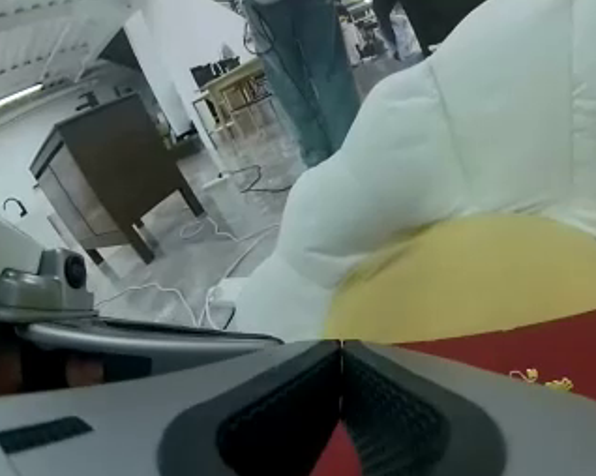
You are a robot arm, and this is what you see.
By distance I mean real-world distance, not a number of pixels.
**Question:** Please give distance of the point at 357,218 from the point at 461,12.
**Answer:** 701 millimeters

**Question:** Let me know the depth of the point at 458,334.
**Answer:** 227 millimeters

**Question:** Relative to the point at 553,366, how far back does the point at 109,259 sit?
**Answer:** 1596 millimeters

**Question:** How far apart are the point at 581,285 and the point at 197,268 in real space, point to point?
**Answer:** 1134 millimeters

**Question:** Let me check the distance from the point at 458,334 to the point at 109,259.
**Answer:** 2027 millimeters

